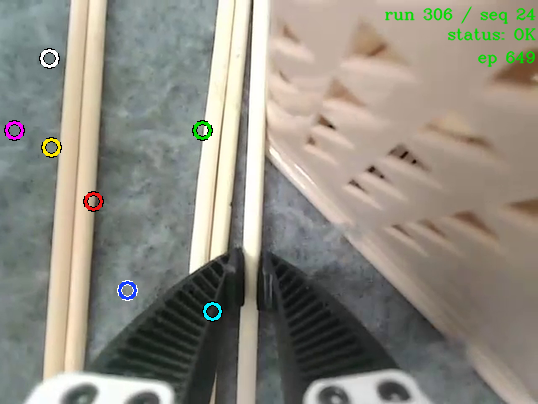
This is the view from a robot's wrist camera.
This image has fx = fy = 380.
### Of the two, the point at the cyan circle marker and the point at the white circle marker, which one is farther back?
The point at the white circle marker, I'd say.

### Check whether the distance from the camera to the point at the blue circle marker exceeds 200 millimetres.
No

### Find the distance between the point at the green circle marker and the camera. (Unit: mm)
The depth is 147 millimetres.

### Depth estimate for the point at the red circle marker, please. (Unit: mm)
About 140 millimetres from the camera.

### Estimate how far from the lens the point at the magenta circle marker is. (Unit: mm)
Depth: 141 millimetres.

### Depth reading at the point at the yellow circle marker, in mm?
Maybe 140 millimetres.

